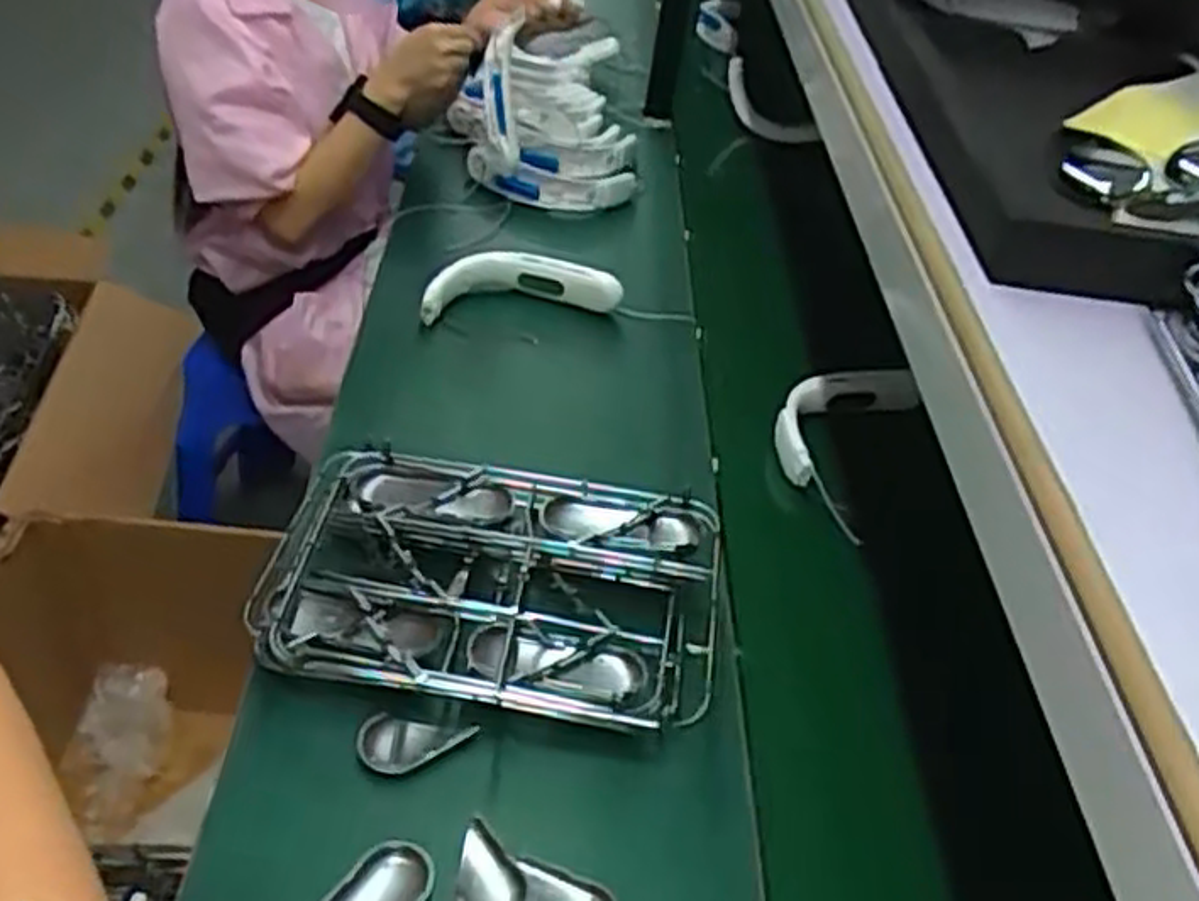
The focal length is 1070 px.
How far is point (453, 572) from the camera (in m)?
0.827
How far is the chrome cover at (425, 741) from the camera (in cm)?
79.0
